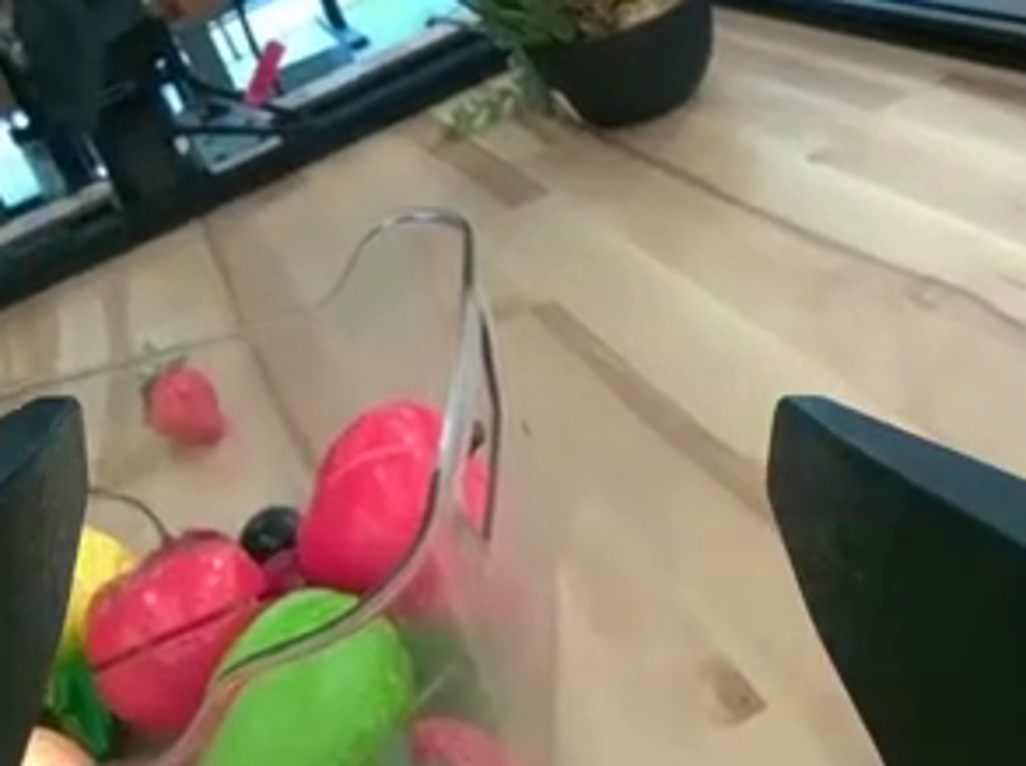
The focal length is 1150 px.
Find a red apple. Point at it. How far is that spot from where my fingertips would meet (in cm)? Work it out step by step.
Where the fingertips would meet: pixel (461, 448), depth ≈ 10.9 cm
Red apple: pixel (173, 606), depth ≈ 30.3 cm
Forward = object depth − fingertip depth = 30.3 − 10.9 = 19.4 cm
Right of the fingertips ≈ -5.8 cm
Down from the fingertips ≈ 7.5 cm
Total distance = √(forward² + right² + down²) = √(19.4² + (-5.8)² + 7.5²) = 21.6 cm
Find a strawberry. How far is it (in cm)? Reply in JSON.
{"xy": [183, 393], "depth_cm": 49.2}
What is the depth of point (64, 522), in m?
0.09
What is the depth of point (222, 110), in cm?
78.6
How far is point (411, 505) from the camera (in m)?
0.31
